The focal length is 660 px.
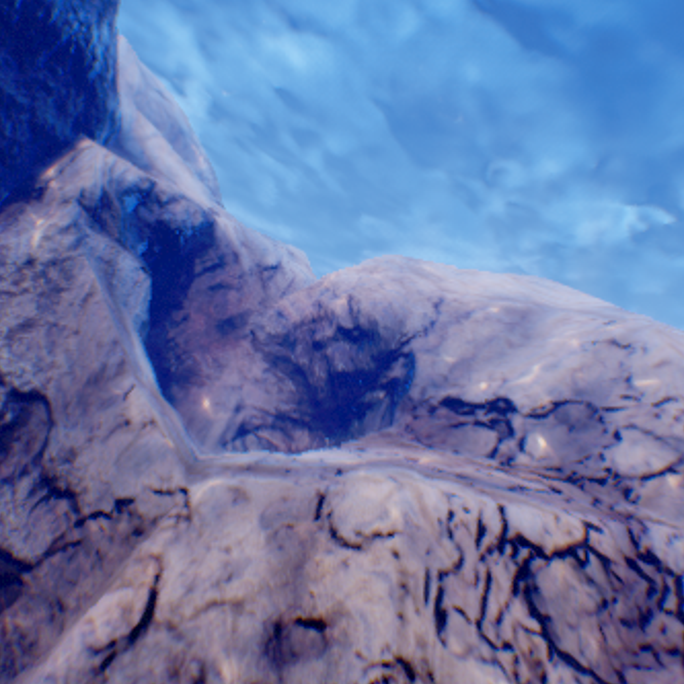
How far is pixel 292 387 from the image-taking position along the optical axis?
5755 millimetres

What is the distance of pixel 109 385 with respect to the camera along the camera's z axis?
12.5 ft

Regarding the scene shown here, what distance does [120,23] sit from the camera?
587 inches

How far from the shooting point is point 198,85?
53.9ft

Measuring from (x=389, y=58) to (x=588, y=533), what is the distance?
39.5 ft

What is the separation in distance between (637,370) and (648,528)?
1.29 meters

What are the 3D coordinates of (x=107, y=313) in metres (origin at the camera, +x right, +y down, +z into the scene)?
(-1.42, -0.19, 3.96)

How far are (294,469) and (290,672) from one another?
42.5 inches

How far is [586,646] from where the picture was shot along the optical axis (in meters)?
3.02

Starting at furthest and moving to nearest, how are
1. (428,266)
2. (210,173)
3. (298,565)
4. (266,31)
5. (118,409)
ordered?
(266,31)
(210,173)
(428,266)
(118,409)
(298,565)

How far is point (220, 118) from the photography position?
17.7 meters

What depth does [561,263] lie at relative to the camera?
19501 millimetres

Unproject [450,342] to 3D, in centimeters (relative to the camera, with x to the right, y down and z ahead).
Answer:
(87, -3, 531)

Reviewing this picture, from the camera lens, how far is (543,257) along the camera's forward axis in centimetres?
1950

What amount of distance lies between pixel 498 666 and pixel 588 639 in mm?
496

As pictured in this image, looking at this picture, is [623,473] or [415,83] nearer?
[623,473]

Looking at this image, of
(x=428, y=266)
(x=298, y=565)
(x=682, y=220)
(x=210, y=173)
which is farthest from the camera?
(x=682, y=220)

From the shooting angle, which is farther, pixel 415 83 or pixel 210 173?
pixel 415 83

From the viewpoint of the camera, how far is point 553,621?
119 inches

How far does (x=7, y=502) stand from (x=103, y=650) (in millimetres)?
1217

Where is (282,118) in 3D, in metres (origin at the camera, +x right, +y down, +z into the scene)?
(-1.57, -5.94, 16.67)

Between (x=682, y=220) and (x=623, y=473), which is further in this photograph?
(x=682, y=220)

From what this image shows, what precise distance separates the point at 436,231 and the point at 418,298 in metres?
14.9
